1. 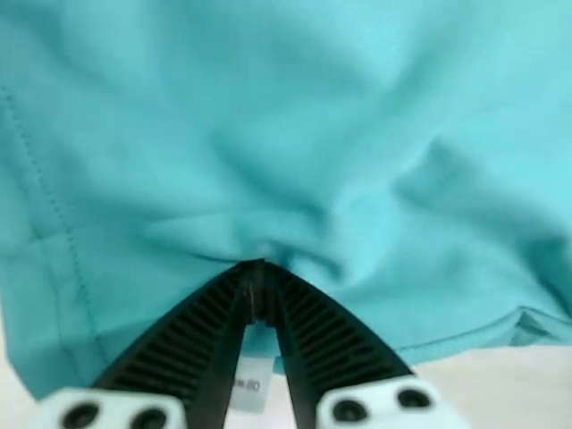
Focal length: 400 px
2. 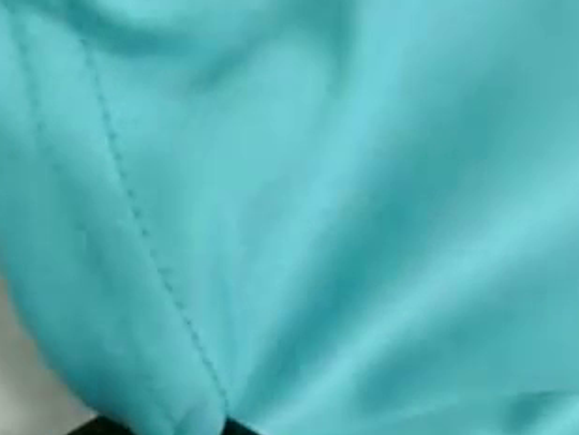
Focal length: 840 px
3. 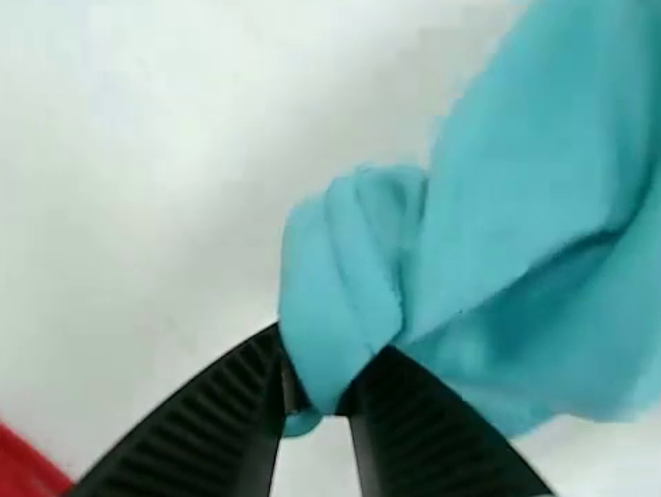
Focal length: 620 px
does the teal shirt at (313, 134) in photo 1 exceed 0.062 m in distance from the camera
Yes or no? Yes.
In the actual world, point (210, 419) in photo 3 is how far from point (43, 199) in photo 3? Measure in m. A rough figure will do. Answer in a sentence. It comes to 0.19 m.
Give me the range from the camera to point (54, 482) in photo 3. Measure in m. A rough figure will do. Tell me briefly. 0.26 m.
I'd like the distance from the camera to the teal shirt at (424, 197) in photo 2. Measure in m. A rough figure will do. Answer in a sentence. That's 0.14 m.
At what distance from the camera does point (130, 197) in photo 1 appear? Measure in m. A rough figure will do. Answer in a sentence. That's 0.12 m.
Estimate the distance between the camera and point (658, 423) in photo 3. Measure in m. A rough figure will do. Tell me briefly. 0.19 m or so.
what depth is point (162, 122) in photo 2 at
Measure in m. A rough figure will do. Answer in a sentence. That's 0.12 m.
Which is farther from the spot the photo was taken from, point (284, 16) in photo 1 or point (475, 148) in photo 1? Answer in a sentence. Point (475, 148) in photo 1 is farther.
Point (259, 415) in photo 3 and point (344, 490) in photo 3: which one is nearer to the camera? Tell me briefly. Going with point (259, 415) in photo 3.
